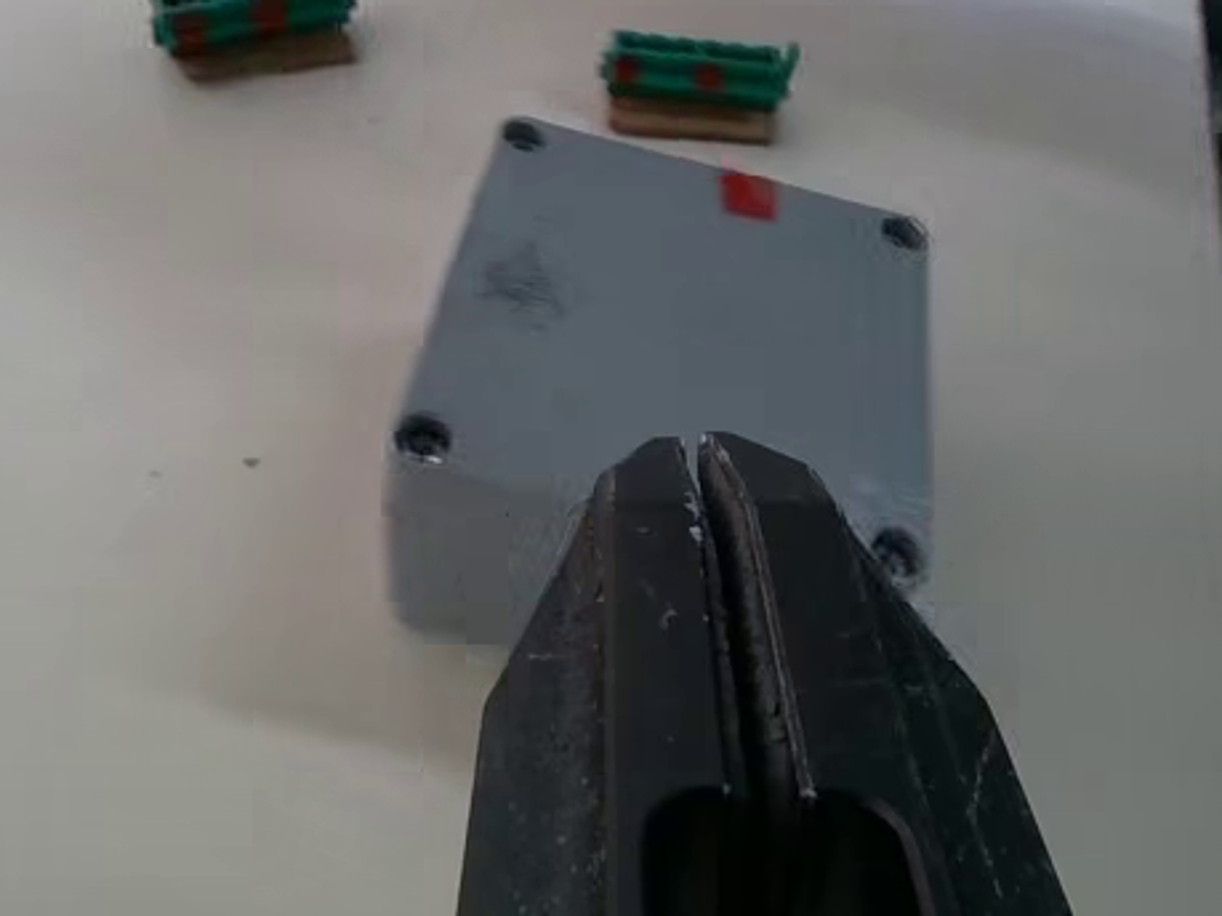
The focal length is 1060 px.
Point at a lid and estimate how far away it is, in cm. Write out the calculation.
Pixel: (682, 315)
Edges: (408, 380), (927, 380)
Span in pixels = 927 − 408 = 519 px
True span ≈ 7.8 cm
Depth = focal length × true span / span in pixels = 1060 × 7.8 / 519 = 15.9 cm
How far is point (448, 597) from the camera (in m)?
0.17
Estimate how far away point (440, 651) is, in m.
0.18
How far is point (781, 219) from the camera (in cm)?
17.6
